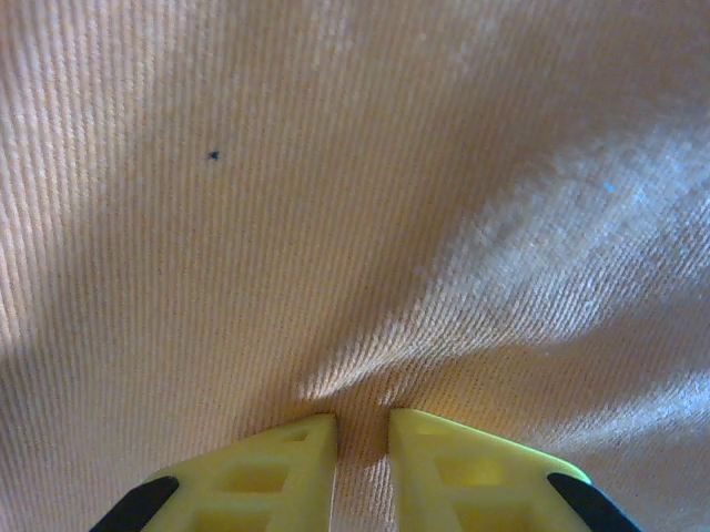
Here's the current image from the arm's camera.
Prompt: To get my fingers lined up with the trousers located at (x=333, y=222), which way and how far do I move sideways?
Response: left: 0.5 centimetres

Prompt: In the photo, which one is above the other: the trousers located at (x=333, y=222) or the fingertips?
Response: the trousers located at (x=333, y=222)

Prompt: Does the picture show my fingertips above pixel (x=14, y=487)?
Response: yes

